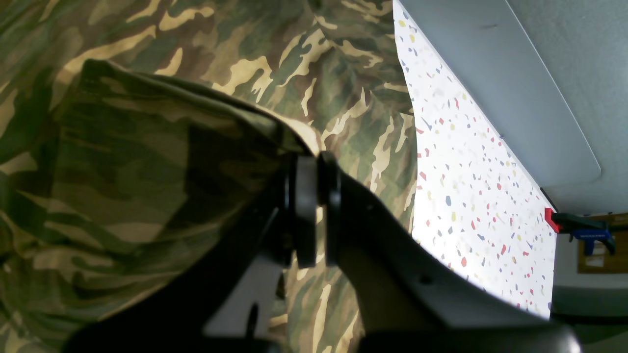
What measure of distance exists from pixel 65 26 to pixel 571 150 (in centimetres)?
66.4

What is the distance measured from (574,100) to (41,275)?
1.984 ft

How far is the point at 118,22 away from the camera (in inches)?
7.41

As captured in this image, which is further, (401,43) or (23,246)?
(401,43)

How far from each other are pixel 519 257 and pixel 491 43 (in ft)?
1.097

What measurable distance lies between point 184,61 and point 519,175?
0.570 metres

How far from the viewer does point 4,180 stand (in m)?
0.128

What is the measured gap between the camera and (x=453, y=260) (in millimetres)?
343

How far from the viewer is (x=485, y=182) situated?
0.429m

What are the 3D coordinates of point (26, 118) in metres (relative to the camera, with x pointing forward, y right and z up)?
(0.144, -0.157, 0.032)

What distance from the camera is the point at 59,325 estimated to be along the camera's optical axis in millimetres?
127

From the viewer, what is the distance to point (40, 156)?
0.135m

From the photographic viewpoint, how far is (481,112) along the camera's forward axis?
0.465 metres

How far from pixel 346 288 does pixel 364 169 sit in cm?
11.6

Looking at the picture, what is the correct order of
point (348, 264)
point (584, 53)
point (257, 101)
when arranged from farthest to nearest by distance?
point (584, 53) > point (257, 101) > point (348, 264)

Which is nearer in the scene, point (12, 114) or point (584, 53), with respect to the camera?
point (12, 114)

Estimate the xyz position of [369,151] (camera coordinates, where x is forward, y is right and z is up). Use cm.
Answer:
(28.5, 5.8, 2.7)

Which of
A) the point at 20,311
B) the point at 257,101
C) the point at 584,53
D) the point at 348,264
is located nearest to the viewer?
the point at 348,264

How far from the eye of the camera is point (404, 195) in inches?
11.85

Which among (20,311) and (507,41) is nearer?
(20,311)

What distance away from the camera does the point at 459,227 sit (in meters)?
0.363

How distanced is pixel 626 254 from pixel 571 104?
1270 mm

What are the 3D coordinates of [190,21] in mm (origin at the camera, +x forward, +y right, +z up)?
(217, -100, 126)
